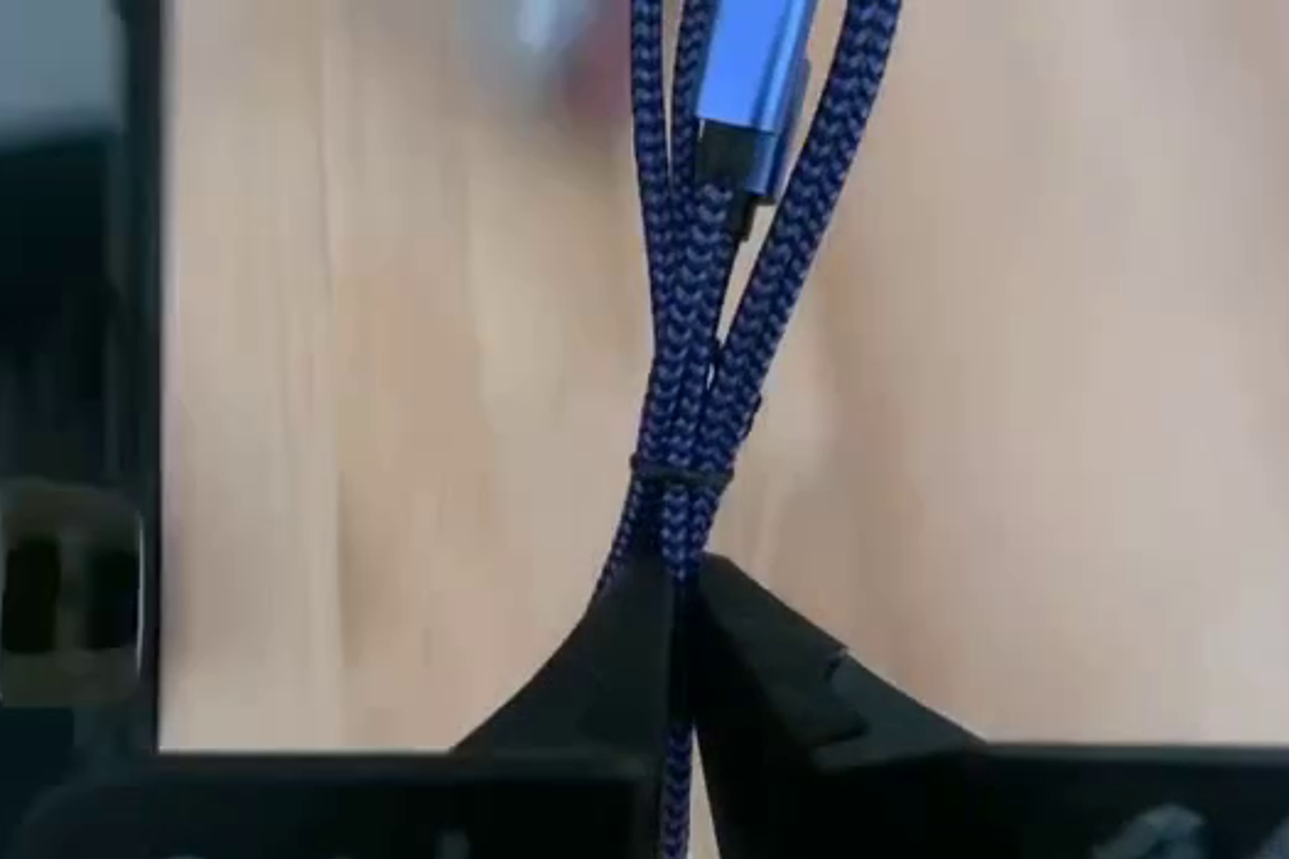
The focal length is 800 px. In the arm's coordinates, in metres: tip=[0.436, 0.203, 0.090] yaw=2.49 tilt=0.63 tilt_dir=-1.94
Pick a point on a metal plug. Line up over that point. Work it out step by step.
Metal plug: pixel (747, 101)
Going straight down, the gripper lands at: (725, 611)
Error right in the picture: about 0.011 m
Error up in the picture: about 0.053 m
Picture right, in the arm's axes = (cos(yaw), sin(yaw)) = (cos(2.49), sin(2.49)) = (-0.795, 0.606)
Picture up, in the arm's axes = (-sin(yaw), cos(yaw)) = (-0.606, -0.795)
Move = error right * picture right + error up * picture up = 0.011 * (-0.795, 0.606) + 0.053 * (-0.606, -0.795) = (-0.041, -0.035) m
Target = tip + move = (0.436, 0.203) + (-0.041, -0.035) = (0.395, 0.168) m
Length of the move = sqrt((-0.041)^2 + (-0.035)^2) = 0.054 m
Already lined up (within 0.02 m)? 0.054 >= 0.02, so no
